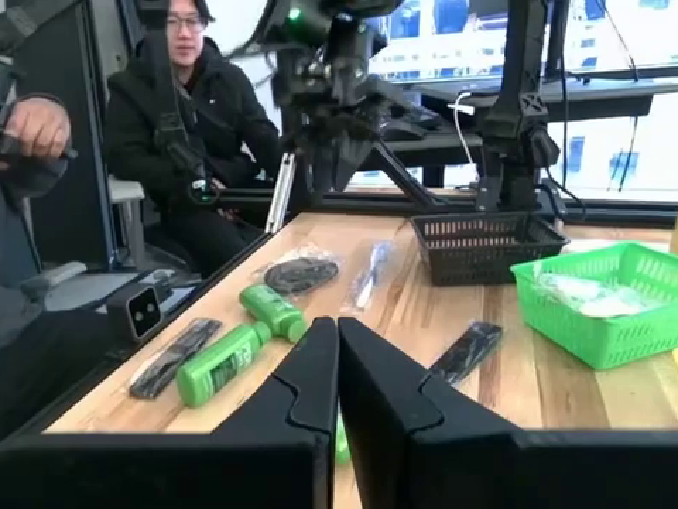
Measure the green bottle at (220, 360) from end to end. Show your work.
Real span ≈ 9.6 cm
Edges: (181, 395), (262, 324)
Apparent span = √((262 − 181)² + (395 − 324)²) = 108 px
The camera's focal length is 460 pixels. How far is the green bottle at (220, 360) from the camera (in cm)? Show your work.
Distance = focal length × real span ÷ apparent span = 460 × 9.6 ÷ 108 = 40.9 cm
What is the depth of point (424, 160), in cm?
105.6
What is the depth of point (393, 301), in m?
0.51
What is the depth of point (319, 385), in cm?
7.1
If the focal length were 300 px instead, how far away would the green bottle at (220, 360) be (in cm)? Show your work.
Distance = focal length × real span ÷ apparent span = 300 × 9.6 ÷ 108 = 26.7 cm
